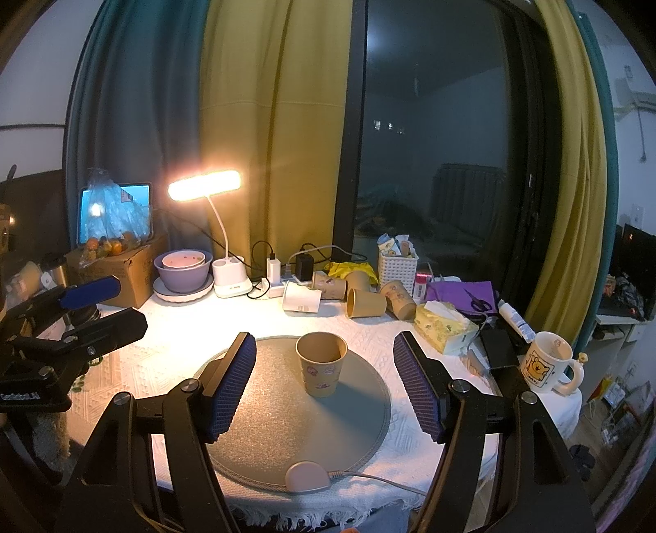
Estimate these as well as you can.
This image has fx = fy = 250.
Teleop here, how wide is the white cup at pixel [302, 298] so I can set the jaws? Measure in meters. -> 0.086 m
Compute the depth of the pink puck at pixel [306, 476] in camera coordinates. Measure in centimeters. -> 21.9 cm
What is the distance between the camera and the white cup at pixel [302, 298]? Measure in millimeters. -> 572 mm
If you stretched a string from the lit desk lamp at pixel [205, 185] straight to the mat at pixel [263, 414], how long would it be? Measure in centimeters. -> 44.3 cm
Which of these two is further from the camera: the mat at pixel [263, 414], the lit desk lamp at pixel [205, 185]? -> The lit desk lamp
